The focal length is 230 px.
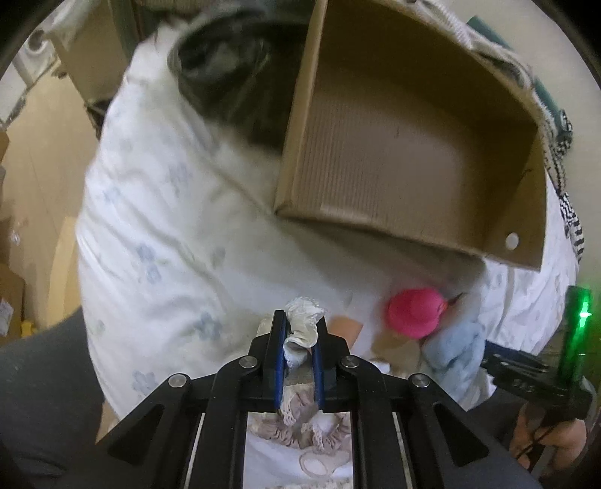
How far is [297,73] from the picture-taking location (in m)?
0.173

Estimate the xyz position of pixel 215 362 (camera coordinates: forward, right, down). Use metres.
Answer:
(0.153, -0.062, 0.079)

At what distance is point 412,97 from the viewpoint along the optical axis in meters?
0.200

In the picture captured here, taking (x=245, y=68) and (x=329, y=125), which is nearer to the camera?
(x=245, y=68)

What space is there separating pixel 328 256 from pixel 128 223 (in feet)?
0.556

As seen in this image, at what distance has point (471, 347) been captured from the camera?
146mm

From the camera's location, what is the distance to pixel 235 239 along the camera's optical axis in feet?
0.561

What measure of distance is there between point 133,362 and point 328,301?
166mm

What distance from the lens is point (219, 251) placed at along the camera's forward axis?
167 mm

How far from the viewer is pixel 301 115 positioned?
97 millimetres

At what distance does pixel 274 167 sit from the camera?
0.188 metres

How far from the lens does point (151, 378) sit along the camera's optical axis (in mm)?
135

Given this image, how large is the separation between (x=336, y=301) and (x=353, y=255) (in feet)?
0.133

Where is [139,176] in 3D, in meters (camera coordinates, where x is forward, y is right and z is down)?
(0.161, -0.139, -0.070)

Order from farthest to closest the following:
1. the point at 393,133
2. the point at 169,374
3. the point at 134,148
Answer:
the point at 393,133 → the point at 134,148 → the point at 169,374

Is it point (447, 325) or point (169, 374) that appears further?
point (447, 325)

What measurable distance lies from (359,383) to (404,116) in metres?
0.256
